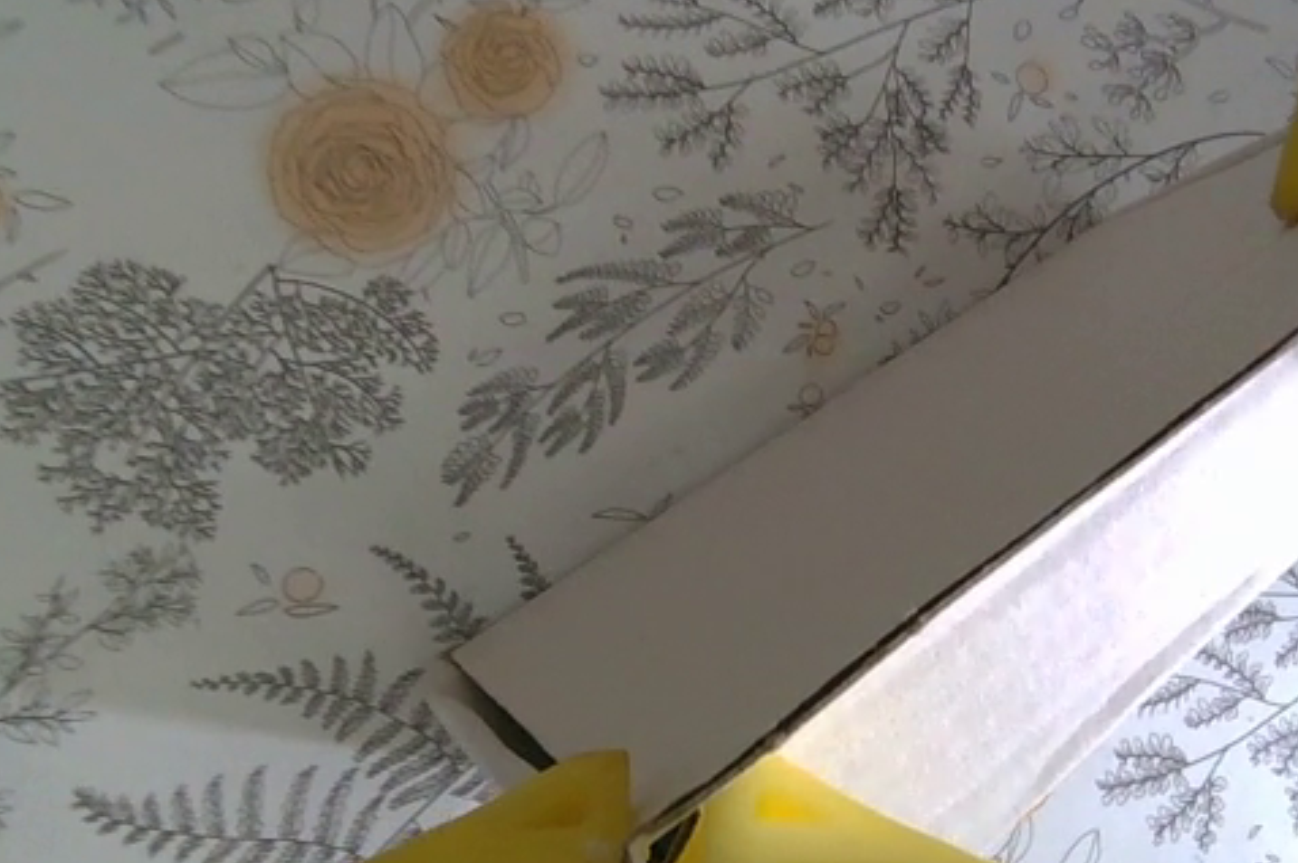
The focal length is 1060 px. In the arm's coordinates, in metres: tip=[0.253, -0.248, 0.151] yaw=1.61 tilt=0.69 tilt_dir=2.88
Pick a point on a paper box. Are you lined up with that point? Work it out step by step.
Paper box: pixel (921, 601)
Spot straight below the gripper: (518, 719)
Error right in the picture ≈ 0.024 m
Error up in the picture ≈ 0.019 m
Picture right, in the arm's axes = (cos(yaw), sin(yaw)) = (cos(1.61), sin(1.61)) = (-0.039, 0.999)
Picture up, in the arm's axes = (-sin(yaw), cos(yaw)) = (-0.999, -0.039)
Move = error right * picture right + error up * picture up = 0.024 * (-0.039, 0.999) + 0.019 * (-0.999, -0.039) = (-0.020, 0.023) m
Goal = tip + move = (0.253, -0.248) + (-0.020, 0.023) = (0.233, -0.225) m
Length of the move = sqrt((-0.020)^2 + 0.023^2) = 0.030 m
Lined up (within 0.02 m)? 0.030 >= 0.02, so no
